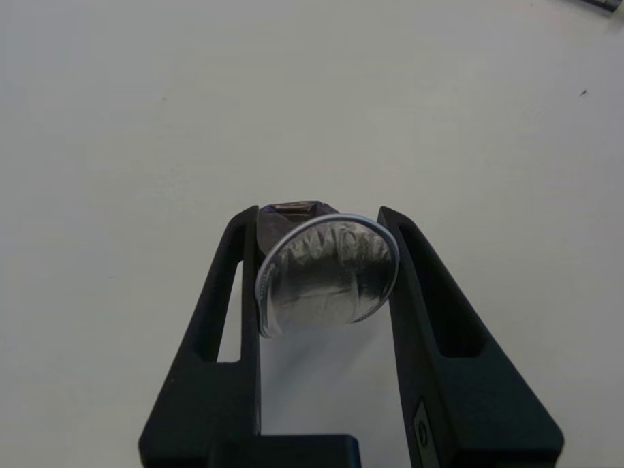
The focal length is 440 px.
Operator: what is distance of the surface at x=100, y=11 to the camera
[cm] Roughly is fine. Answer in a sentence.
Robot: The camera is separated from the surface at x=100, y=11 by 19 cm.
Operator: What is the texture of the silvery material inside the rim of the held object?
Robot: Crinkled, like foil
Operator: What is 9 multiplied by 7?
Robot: 63
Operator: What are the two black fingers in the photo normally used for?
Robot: They are used to grip and hold objects.
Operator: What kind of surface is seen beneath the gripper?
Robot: A plain, pale, flat surface
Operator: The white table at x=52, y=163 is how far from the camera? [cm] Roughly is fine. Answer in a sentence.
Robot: Looking through the camera, the white table at x=52, y=163 is about 17 cm away.
